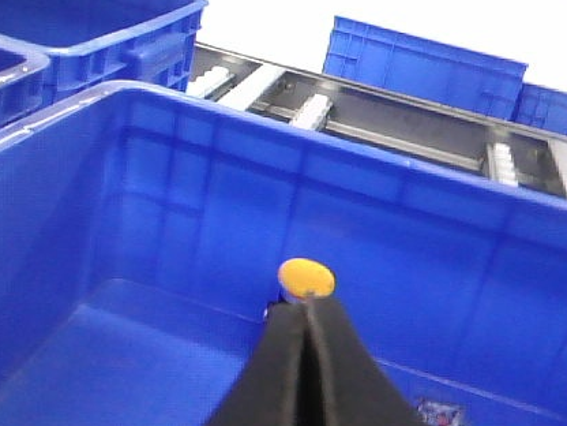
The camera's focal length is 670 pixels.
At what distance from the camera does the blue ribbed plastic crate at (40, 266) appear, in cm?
41.6 centimeters
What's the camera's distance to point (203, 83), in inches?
40.9 inches
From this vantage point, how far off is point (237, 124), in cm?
44.9 centimeters
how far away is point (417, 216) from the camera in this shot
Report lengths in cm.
44.4 centimeters
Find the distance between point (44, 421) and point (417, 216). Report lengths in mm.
259 millimeters
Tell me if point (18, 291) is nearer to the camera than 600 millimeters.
yes
